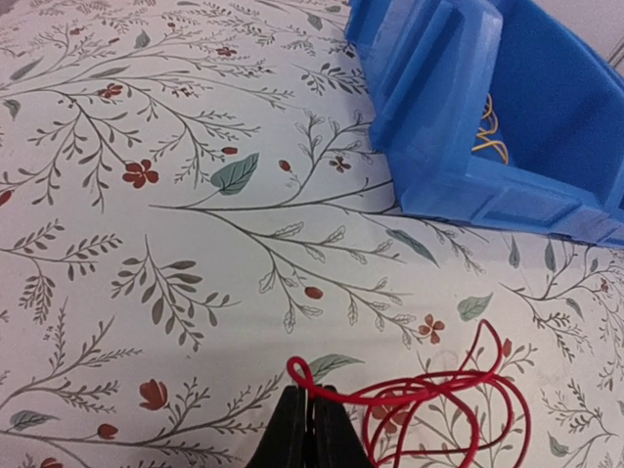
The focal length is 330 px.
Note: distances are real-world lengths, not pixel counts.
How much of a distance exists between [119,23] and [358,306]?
0.287 m

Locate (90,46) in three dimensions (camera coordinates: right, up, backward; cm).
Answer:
(-17.0, 14.3, -18.9)

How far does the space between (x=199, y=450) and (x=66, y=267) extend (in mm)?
94

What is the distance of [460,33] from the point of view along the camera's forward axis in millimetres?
113

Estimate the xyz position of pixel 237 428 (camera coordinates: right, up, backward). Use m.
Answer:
(-0.028, -0.074, -0.110)

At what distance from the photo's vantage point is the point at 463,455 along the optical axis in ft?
0.407

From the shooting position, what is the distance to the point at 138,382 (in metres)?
0.108

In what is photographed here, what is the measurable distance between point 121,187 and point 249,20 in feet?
0.662

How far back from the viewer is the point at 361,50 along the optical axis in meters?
0.253

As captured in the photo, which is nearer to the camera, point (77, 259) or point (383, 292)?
point (77, 259)

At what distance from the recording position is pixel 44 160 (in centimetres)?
13.8

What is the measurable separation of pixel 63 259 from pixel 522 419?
0.804ft

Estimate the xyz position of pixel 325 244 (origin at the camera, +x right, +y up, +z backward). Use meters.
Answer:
(0.006, -0.005, -0.160)

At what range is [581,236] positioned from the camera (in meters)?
0.188

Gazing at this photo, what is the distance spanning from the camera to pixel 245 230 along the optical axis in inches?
5.99

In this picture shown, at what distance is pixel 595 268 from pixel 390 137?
22.7 centimetres

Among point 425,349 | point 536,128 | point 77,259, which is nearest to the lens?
point 77,259

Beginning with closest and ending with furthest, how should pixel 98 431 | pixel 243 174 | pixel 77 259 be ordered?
pixel 98 431 < pixel 77 259 < pixel 243 174

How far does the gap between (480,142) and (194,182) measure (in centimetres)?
21.1

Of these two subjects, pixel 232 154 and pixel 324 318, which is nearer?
pixel 324 318

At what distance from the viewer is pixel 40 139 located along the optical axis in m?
0.142

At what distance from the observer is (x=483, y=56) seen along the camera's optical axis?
3.99 inches

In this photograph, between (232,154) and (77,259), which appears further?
(232,154)
